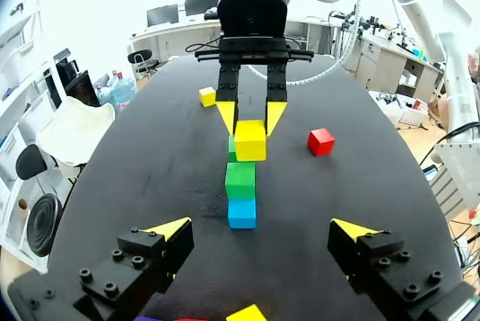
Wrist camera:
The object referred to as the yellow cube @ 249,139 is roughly 2 in long.
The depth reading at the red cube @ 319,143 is 11 in.
